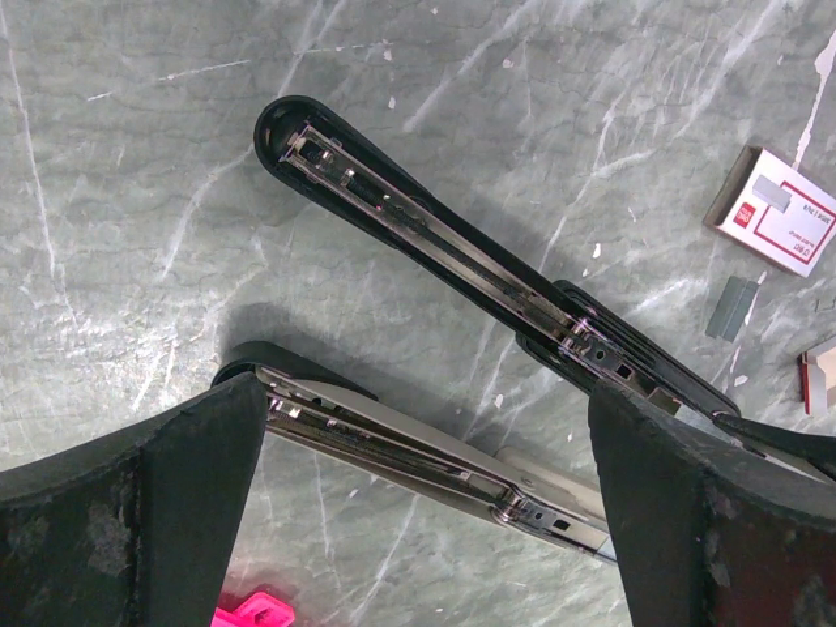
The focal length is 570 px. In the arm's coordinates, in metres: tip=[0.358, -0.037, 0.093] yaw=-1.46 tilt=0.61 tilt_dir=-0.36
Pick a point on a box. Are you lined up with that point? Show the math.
Box: pixel (773, 212)
Going straight down, the gripper lands at: (368, 288)
Gap right in the image ≈ 0.188 m
Gap up in the image ≈ 0.025 m
Image right, in the arm's axes = (cos(yaw), sin(yaw)) = (cos(-1.46), sin(-1.46)) = (0.111, -0.994)
Image up, in the arm's axes = (-sin(yaw), cos(yaw)) = (0.994, 0.111)
Move = gap right × image right + gap up × image up = 0.188 × (0.111, -0.994) + 0.025 × (0.994, 0.111) = (0.046, -0.184) m
Goal = tip + move = (0.358, -0.037) + (0.046, -0.184) = (0.404, -0.221) m
Distance to move = √(0.046² + (-0.184)²) = 0.190 m
Lined up (within 0.02 m)? 0.190 ≥ 0.02, so no
